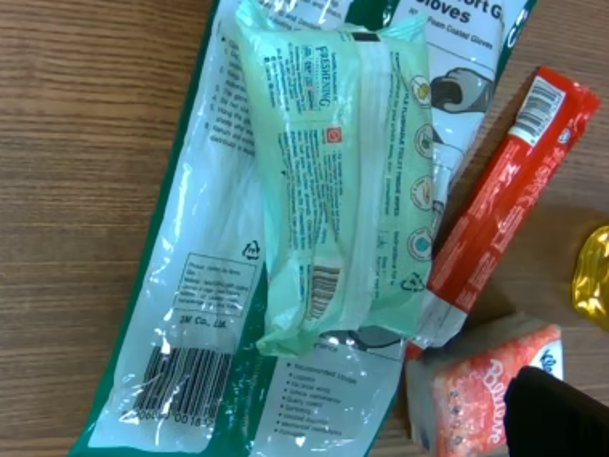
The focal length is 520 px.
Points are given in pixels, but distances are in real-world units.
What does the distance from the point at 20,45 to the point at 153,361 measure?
0.414 ft

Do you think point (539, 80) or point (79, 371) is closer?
point (79, 371)

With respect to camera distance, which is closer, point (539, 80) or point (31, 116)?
point (31, 116)

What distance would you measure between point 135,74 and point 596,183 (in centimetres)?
24.5

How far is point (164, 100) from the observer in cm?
19.6

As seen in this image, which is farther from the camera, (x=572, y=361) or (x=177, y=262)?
(x=572, y=361)

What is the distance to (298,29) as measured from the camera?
7.78 inches

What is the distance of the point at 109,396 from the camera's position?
0.628 ft

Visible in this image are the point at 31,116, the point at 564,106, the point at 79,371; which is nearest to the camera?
the point at 31,116

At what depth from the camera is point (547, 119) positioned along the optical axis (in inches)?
10.18

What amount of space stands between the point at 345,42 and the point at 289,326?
0.102 metres

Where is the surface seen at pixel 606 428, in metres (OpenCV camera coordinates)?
(0.040, 0.027, 0.075)

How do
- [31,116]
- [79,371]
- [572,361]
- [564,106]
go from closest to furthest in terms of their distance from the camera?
1. [31,116]
2. [79,371]
3. [564,106]
4. [572,361]

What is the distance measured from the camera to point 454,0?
22.2 centimetres

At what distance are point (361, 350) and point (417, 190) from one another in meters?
0.078

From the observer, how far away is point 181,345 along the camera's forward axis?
200 mm

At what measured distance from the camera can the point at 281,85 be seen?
6.94 inches

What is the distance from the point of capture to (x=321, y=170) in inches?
7.20

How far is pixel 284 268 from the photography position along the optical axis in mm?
186

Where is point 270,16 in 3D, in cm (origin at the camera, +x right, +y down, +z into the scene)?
(-1.3, -7.9, 19.2)

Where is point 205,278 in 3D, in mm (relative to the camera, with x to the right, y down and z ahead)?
(-38, 19, 198)

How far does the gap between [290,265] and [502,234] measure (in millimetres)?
121

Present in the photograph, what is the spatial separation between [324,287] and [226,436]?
0.266ft
